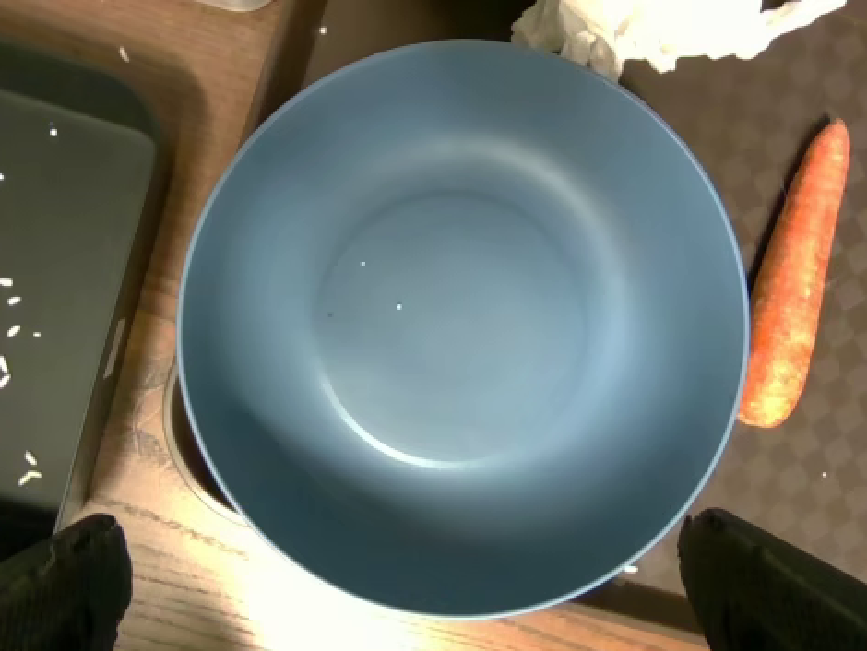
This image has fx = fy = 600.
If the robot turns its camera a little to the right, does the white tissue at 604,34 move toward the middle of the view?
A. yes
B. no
A.
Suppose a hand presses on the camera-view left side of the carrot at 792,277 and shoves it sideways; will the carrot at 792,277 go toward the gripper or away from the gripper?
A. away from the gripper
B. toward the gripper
A.
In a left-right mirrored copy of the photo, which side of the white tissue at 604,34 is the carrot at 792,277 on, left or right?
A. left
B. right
A.
